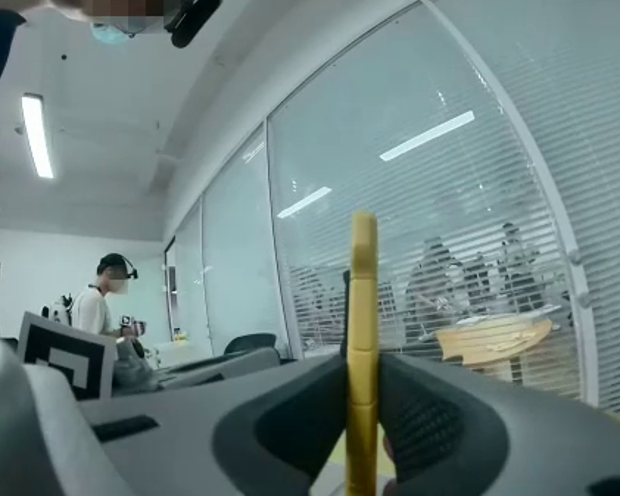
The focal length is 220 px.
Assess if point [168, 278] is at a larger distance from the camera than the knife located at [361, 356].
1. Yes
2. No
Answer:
1. Yes
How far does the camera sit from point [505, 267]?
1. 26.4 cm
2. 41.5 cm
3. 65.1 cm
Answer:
2. 41.5 cm
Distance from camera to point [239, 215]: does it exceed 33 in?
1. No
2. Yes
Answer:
2. Yes
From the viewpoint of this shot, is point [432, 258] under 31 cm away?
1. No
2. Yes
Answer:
1. No
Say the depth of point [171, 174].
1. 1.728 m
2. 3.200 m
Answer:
2. 3.200 m
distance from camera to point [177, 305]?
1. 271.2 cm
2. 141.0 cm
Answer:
1. 271.2 cm
